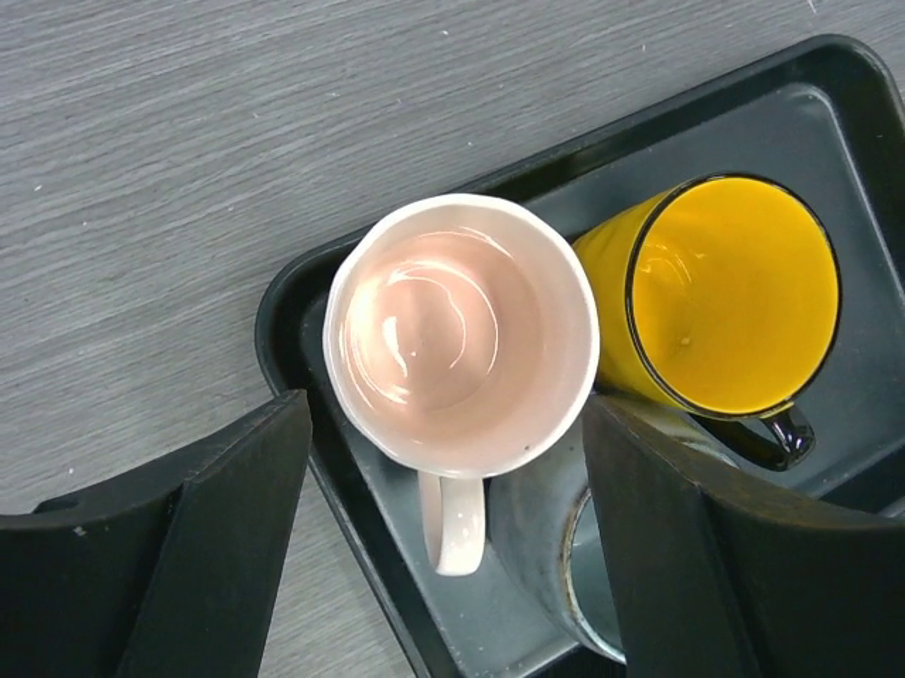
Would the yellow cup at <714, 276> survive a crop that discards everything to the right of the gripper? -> no
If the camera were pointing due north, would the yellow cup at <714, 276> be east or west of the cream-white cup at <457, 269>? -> east
